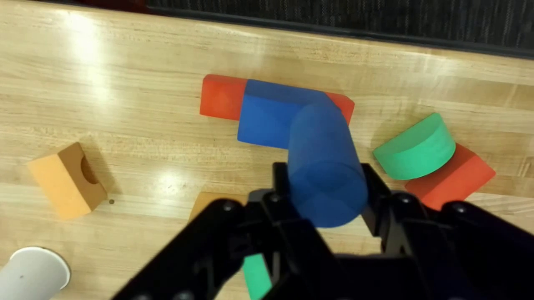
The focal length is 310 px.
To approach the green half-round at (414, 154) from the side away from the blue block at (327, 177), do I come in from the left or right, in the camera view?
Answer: right
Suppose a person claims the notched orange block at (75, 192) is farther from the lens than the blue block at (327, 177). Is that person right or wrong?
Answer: right
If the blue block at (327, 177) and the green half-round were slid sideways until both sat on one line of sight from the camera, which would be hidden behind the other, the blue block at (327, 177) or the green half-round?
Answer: the green half-round
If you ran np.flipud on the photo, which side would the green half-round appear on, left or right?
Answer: right
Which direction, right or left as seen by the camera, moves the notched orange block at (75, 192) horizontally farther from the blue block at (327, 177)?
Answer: left
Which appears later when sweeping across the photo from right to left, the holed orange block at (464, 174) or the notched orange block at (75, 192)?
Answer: the notched orange block
